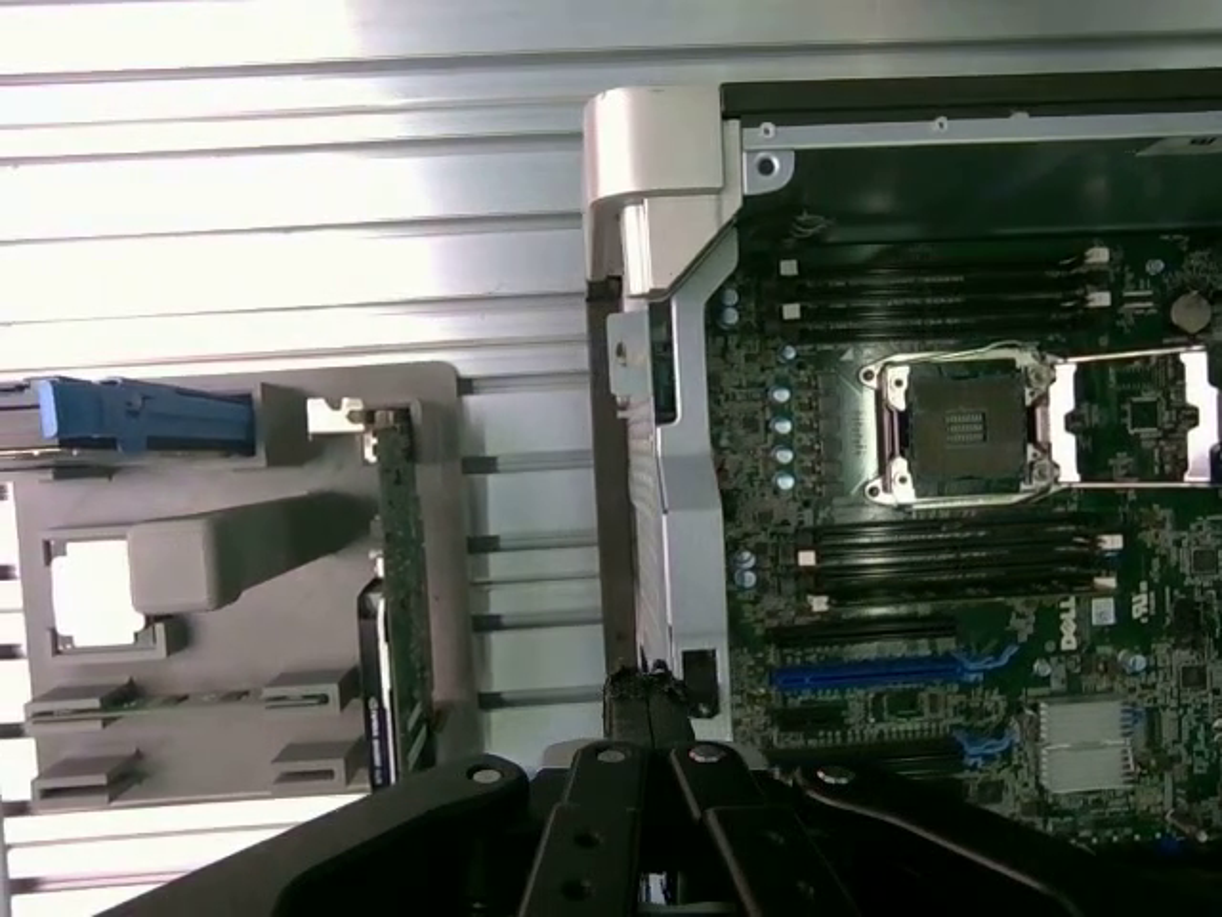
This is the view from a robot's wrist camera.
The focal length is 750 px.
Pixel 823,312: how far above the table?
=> 2.1 centimeters
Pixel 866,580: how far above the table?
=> 2.0 centimeters
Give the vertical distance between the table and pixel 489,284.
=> 0.0 centimeters
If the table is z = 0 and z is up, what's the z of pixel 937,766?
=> 1.7 centimeters
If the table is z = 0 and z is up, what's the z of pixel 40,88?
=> 0.0 centimeters
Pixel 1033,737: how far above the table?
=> 1.7 centimeters
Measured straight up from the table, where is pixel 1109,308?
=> 1.9 centimeters
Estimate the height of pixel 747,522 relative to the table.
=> 1.7 centimeters
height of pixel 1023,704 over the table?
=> 1.6 centimeters
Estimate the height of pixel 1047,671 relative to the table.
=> 1.8 centimeters
